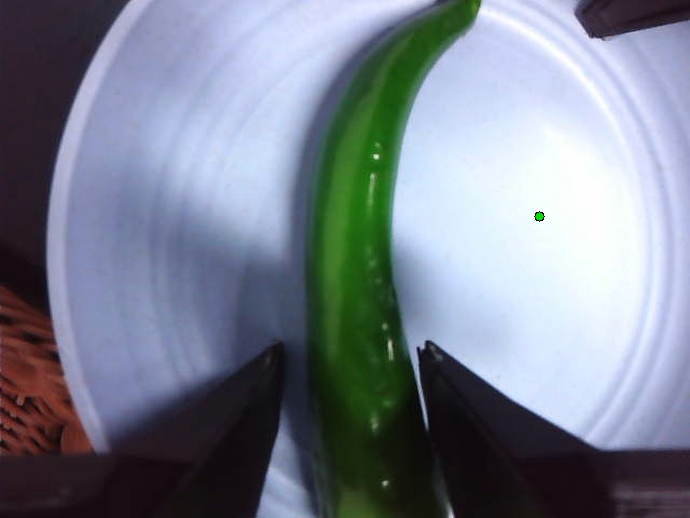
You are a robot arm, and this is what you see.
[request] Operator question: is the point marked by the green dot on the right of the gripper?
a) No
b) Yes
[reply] b
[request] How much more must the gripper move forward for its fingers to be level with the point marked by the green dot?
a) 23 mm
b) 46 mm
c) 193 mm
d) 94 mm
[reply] b
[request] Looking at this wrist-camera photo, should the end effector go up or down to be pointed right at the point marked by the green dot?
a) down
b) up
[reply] b
